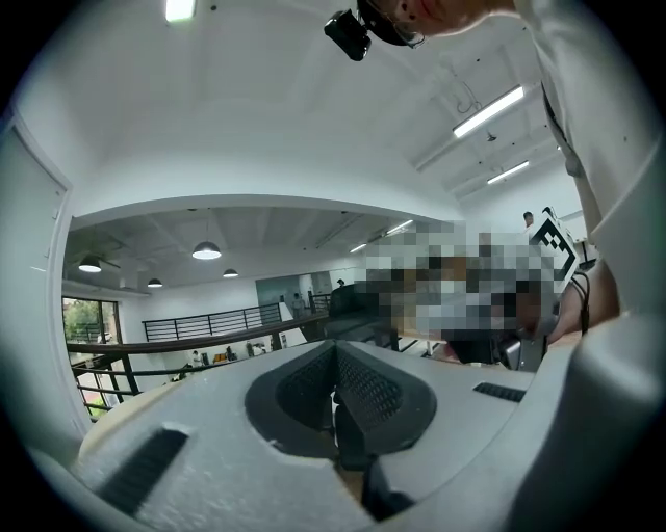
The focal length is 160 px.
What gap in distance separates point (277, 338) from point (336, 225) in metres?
5.293

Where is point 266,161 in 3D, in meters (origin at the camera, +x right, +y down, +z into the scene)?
(-0.719, -1.113, 1.448)

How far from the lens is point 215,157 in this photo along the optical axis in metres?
1.195

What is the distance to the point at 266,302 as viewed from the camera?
6805 millimetres

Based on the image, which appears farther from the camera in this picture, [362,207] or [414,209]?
[414,209]

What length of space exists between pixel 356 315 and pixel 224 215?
4425 millimetres

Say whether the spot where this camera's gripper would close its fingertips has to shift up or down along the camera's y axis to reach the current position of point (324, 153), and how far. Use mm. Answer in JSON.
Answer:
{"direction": "up", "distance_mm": 1565}

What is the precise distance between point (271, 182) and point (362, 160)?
1611 millimetres

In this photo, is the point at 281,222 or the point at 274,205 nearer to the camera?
the point at 274,205

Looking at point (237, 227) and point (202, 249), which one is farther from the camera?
point (237, 227)

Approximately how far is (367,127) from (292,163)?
183.1 cm

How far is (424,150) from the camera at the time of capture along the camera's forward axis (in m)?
2.839

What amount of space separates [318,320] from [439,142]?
4282 mm

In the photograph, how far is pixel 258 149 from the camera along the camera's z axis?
4.715 feet

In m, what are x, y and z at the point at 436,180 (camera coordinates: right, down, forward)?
(2.947, -2.407, 3.707)

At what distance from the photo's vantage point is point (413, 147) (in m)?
2.760

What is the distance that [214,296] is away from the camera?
5537mm

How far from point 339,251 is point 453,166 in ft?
21.093

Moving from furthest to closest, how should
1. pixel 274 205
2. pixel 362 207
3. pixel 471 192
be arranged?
pixel 471 192 > pixel 362 207 > pixel 274 205

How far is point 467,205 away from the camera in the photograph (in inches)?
167.93

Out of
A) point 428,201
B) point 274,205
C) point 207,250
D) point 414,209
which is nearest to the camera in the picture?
point 274,205

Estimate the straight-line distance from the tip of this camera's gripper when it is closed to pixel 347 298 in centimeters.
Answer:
91.9

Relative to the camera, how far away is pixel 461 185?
3863 mm

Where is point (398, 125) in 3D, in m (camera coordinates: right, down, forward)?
(1.201, -2.594, 2.229)

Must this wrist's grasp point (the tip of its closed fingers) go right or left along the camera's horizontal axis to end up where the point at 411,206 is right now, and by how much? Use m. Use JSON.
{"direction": "right", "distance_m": 1.407}

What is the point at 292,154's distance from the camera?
162.7 centimetres

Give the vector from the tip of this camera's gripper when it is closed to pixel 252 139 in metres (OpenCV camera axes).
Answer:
(-0.952, -1.508, 1.315)
